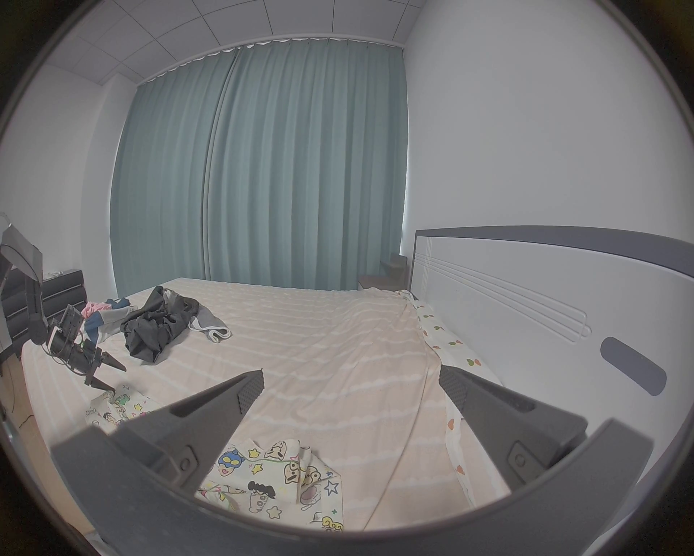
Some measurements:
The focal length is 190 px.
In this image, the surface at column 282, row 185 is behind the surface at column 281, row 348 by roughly 79 centimeters.
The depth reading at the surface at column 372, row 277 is 166 centimeters.
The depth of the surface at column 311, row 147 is 134 centimeters.
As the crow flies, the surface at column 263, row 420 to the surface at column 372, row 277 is 143 centimeters.
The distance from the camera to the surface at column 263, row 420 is 33 centimeters.
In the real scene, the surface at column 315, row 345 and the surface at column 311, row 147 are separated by 150 centimeters, point to point.
